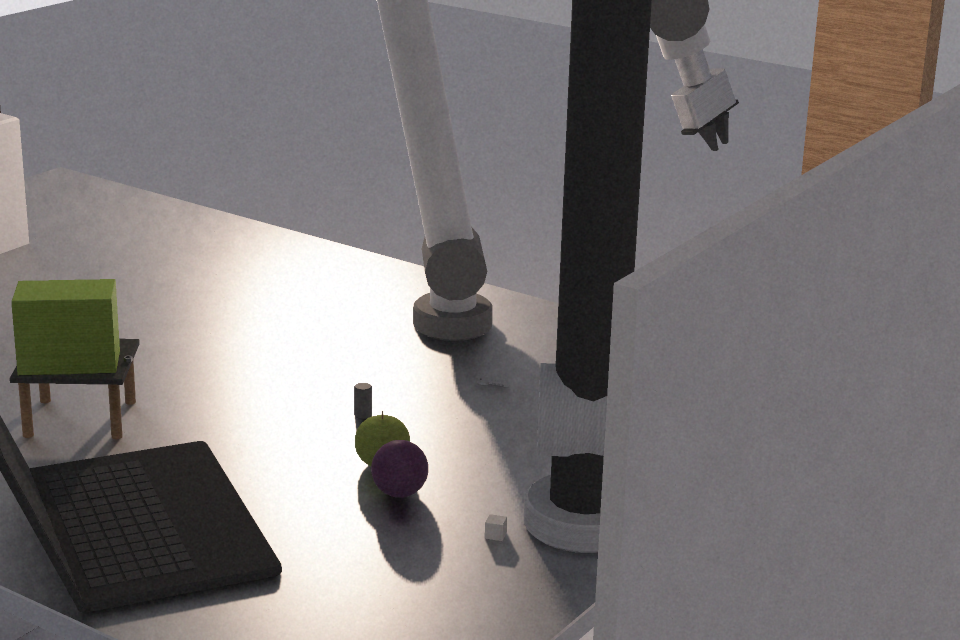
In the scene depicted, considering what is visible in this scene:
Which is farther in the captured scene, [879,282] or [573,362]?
[573,362]

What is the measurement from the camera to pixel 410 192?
5210 mm

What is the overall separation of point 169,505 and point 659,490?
793 mm

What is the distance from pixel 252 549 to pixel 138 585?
0.134 meters

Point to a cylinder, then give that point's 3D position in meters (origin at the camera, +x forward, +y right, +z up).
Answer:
(363, 400), at (2.210, -0.147, -0.102)

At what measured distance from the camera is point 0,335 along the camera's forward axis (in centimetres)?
243.7

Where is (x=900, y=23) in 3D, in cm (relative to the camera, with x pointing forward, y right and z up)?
(400.7, 96.5, 68.1)

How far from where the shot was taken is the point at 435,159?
2.373m

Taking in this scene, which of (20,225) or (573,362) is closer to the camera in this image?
(573,362)

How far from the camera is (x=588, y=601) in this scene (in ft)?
6.019

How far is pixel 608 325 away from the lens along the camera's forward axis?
184.9 centimetres

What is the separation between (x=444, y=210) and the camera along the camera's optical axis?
240.3 centimetres

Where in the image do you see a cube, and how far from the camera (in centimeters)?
(495, 527), 194.1 centimeters

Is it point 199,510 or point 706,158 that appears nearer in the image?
point 199,510

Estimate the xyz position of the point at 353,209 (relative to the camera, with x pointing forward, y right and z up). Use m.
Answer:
(5.056, -0.366, 0.320)

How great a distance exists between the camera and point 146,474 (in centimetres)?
204.5

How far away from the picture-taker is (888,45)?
13.254 feet

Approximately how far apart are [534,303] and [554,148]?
122.48 inches

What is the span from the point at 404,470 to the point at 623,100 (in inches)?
20.31
